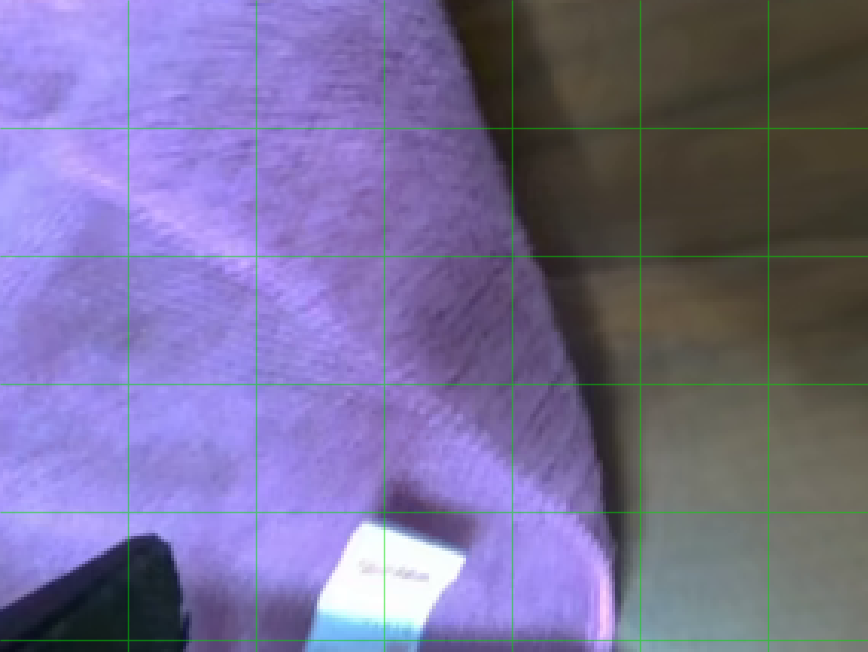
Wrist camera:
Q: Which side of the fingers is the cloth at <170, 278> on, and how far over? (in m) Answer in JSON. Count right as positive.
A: {"right_m": -0.080}
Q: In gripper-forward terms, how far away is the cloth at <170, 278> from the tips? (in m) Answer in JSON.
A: {"result_m": 0.090}
